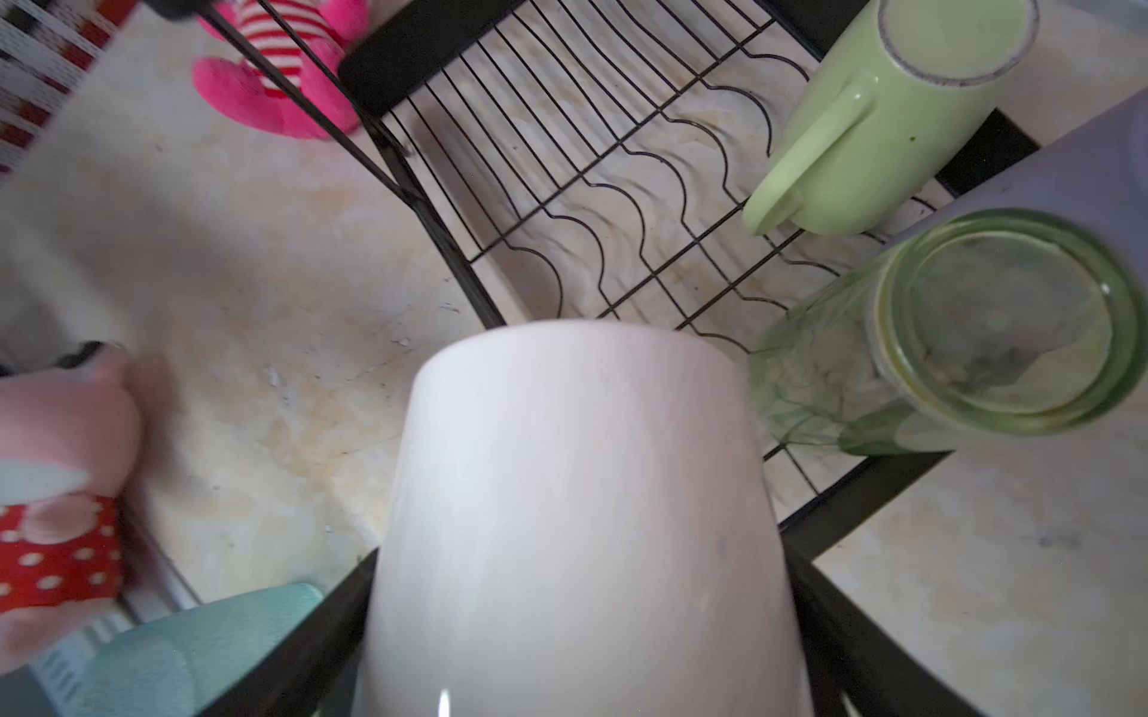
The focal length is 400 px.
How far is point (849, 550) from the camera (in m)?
0.249
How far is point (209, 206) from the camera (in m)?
0.382
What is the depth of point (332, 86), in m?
0.311
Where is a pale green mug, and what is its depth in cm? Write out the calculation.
Position in the image: (903, 91)
Endpoints: (819, 68), (953, 155)
Size in the image = sqrt((953 - 819)^2 + (155 - 68)^2) = 160 px
True size: about 7.6 cm
Distance from the camera = focal length * true size / size in the image = 400 * 7.6 / 160 = 19.0 cm
